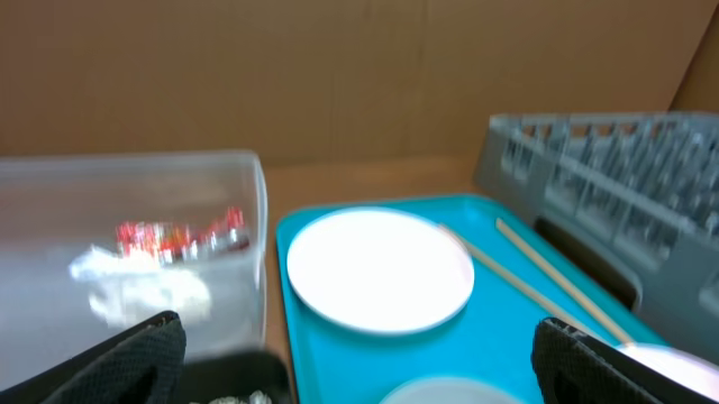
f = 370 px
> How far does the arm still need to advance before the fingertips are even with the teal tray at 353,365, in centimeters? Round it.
13 cm
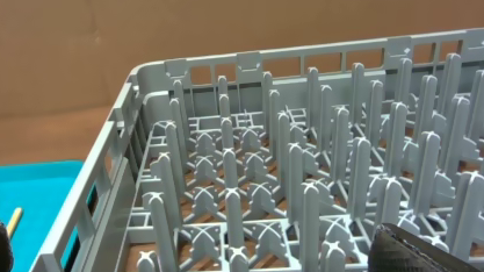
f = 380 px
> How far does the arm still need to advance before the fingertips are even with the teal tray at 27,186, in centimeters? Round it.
29 cm
